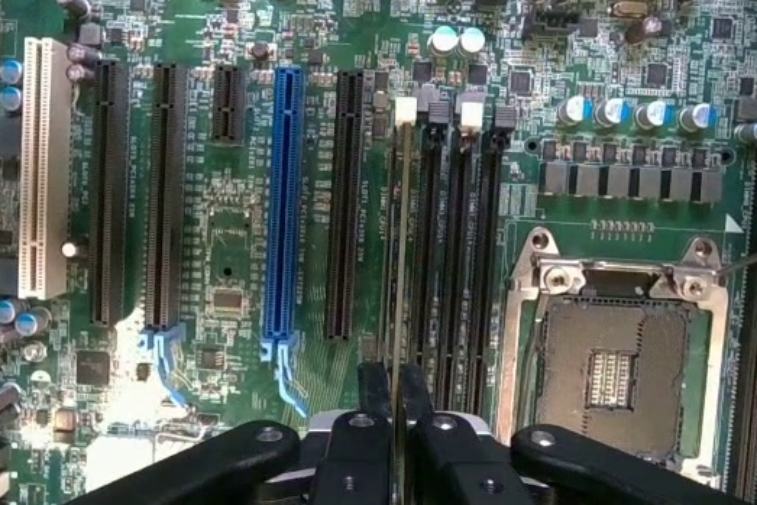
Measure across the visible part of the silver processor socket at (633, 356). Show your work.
Actual span ≈ 7.7 cm
Opposite edges: (502, 348), (723, 362)
Span in pixels = sqrt((723 - 502)^2 + (362 - 348)^2) = 221 px
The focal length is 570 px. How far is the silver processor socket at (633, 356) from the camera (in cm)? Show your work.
Depth = focal length * actual span / span in pixels = 570 * 7.7 / 221 = 19.9 cm
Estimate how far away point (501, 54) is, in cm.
19.1
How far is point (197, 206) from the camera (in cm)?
19.6
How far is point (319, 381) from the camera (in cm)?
19.8
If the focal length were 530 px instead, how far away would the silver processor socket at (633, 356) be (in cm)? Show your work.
Depth = focal length * actual span / span in pixels = 530 * 7.7 / 221 = 18.5 cm
